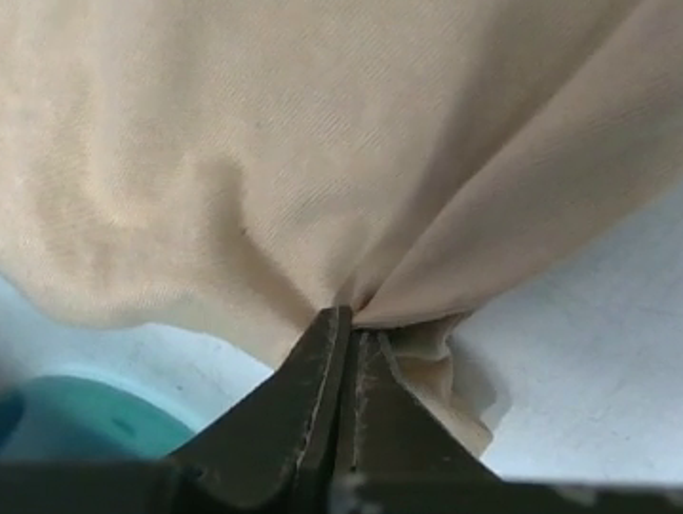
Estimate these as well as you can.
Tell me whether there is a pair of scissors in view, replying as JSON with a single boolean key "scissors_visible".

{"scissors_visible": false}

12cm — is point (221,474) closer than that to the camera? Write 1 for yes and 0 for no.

1

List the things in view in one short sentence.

In view are a tan cloth, a dark gripper, a pale surface and part of a round teal object.

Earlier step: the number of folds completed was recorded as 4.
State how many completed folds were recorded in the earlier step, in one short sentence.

The earlier step recorded 4 completed folds.

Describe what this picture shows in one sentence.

A dark two-fingered gripper is pinching a piece of tan fabric above a pale surface, with a round teal object partly visible at the lower left.

